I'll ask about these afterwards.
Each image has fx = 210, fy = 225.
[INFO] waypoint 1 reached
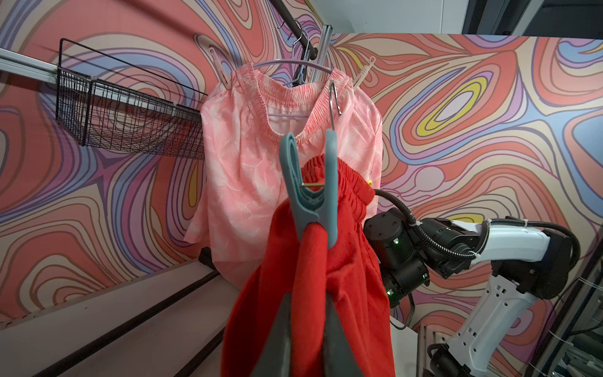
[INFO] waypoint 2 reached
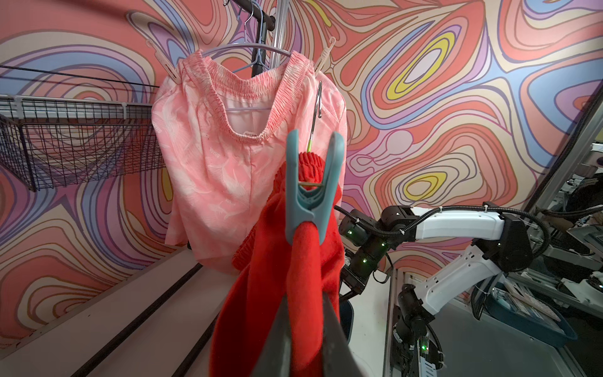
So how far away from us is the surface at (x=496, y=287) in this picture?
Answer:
About 84.0 centimetres.
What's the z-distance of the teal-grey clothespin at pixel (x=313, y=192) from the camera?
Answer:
About 9.4 centimetres.
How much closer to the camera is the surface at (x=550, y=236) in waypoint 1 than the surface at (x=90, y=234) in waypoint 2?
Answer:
13.2 centimetres.
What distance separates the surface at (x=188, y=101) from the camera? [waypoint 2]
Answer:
About 42.7 centimetres.
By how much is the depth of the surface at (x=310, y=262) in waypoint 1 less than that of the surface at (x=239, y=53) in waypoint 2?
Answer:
68.0 centimetres.
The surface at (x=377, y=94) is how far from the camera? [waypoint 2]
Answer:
About 76.5 centimetres.
